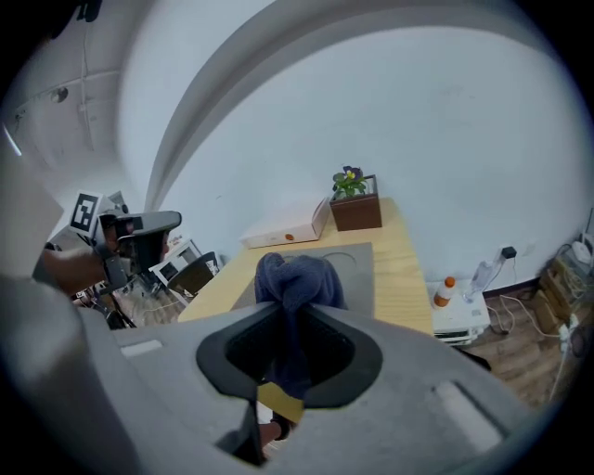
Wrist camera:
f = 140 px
Q: Please determine how far apart the spot at [281, 174] and the spot at [381, 242] are. (Unit: centimetres) Tell me briefly.
A: 48.7 cm or so.
Q: Figure out whether the spot at [381, 242] or the spot at [385, 172] is nearer the camera. Tell me briefly.
A: The spot at [381, 242] sits closer.
Q: what is distance of the spot at [281, 174] to the camera
(Unit: centimetres) Tell me briefly.
A: The spot at [281, 174] sits about 59.4 cm away.
Q: Going by depth from the camera, is the spot at [290, 301] the nearer one relative to the spot at [389, 166]?
A: Yes.
Q: what is distance of the spot at [203, 122] to the camera
(Unit: centimetres) Tell me briefly.
A: 57.1 cm.
Q: What is the distance between the camera and the spot at [308, 130]? (Unit: centimetres) Tell me briefly.
A: Depth: 44.2 cm.
